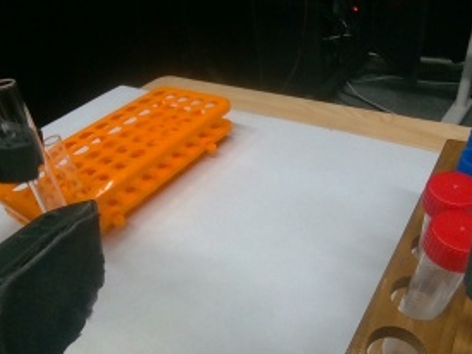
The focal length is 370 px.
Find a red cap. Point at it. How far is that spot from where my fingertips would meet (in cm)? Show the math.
Where the fingertips would meet: pixel (274, 215), depth: about 11.2 cm
Red cap: pixel (450, 229), depth: about 12.9 cm
Ahead = object depth - fingertip depth = 12.9 - 11.2 = 1.7 cm
Right of the fingertips: about 6.3 cm
Down from the fingertips: about 0.6 cm
Distance = sqrt(ahead^2 + right^2 + down^2) = sqrt(1.7^2 + 6.3^2 + 0.6^2) = 6.6 cm
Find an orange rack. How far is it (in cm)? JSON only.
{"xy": [134, 148], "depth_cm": 37.7}
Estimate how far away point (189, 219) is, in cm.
35.4
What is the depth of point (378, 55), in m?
2.077
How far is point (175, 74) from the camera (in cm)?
164.5
